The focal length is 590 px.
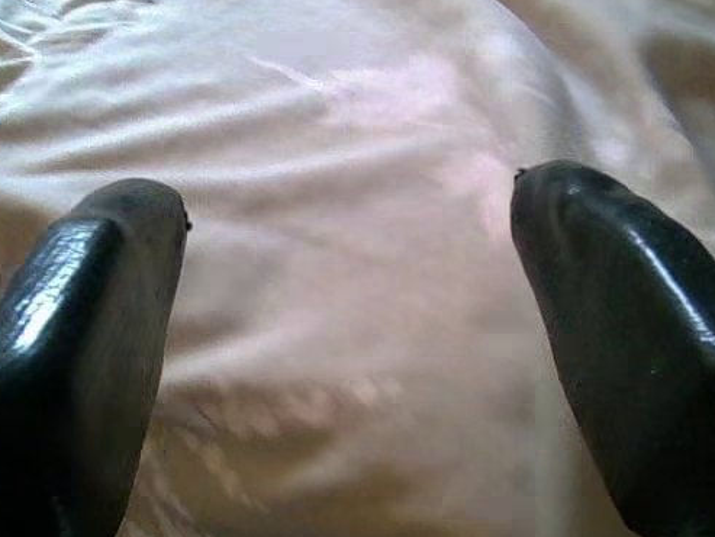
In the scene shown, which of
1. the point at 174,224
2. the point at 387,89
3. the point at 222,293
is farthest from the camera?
the point at 387,89

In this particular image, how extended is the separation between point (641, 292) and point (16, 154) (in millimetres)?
245

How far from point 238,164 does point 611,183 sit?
161mm

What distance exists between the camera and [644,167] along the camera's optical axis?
184 mm

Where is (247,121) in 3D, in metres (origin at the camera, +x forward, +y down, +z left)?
(0.237, -0.059, 0.045)

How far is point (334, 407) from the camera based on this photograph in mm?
160

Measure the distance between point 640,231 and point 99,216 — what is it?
0.210 feet

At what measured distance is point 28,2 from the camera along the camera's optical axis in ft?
1.687

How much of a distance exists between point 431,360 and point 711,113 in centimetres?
13.2

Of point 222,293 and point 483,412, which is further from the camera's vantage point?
point 222,293

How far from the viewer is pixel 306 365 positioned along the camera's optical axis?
16.8cm

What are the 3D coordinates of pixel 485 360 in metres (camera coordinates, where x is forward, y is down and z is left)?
(0.157, 0.025, -0.034)

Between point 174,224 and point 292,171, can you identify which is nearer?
point 174,224

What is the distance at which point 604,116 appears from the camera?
198mm

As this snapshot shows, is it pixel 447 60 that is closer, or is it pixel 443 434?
pixel 443 434

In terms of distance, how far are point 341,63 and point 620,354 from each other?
21.3 centimetres

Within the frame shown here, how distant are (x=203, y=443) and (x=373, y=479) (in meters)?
0.053

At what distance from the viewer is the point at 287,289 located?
0.598ft

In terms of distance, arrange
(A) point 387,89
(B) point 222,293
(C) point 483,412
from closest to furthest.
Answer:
(C) point 483,412 → (B) point 222,293 → (A) point 387,89

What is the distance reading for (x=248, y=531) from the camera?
170 millimetres

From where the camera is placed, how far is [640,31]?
214mm

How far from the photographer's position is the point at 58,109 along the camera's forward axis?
0.255 m

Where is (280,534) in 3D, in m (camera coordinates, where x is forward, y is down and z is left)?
(0.165, 0.076, 0.022)
